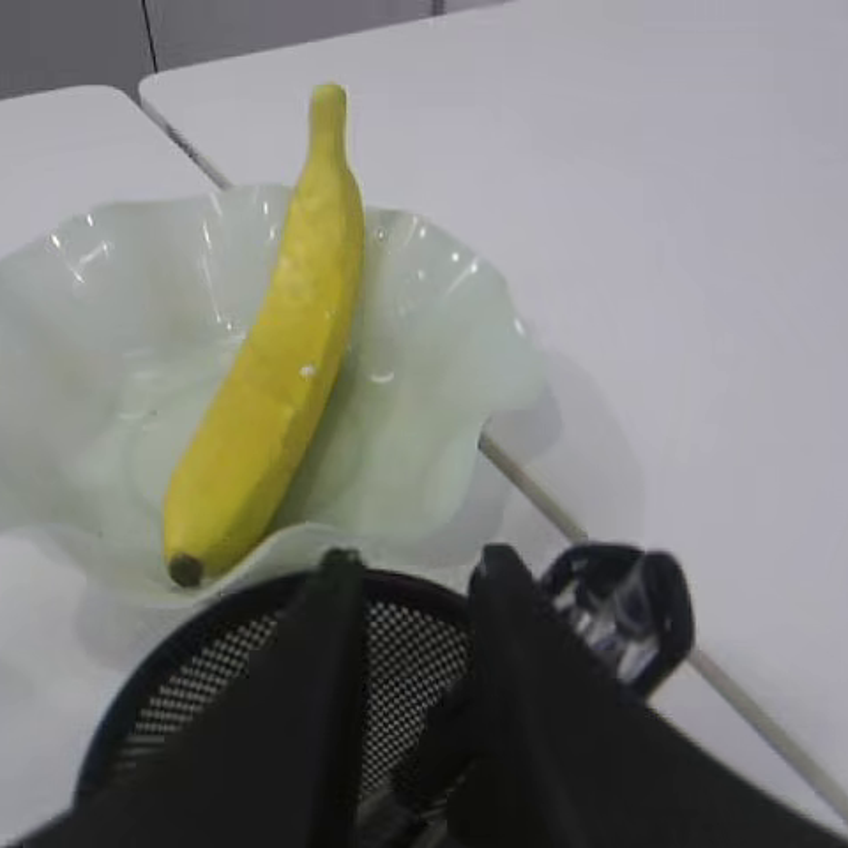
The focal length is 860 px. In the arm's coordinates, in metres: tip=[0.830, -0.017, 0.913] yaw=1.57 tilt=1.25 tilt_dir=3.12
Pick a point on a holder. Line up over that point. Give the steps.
Holder: at (191, 691)
Where the gripper would land: below the picture
Gap right in the picture ~ -0.040 m
Gap up in the picture ~ 0.014 m
Picture right, in the arm's axes = (cos(yaw), sin(yaw)) = (cos(1.57), sin(1.57)) = (0.001, 1.000)
Picture up, in the arm's axes = (-sin(yaw), cos(yaw)) = (-1.000, 0.001)
Move = gap right * picture right + gap up * picture up = -0.040 * (0.001, 1.000) + 0.014 * (-1.000, 0.001) = (-0.014, -0.040) m
Target = tip + move = (0.830, -0.017) + (-0.014, -0.040) = (0.816, -0.057) m
Length of the move = sqrt((-0.014)**2 + (-0.040)**2) = 0.042 m
Lined up already (within 0.02 m)? 0.042 >= 0.02, so no
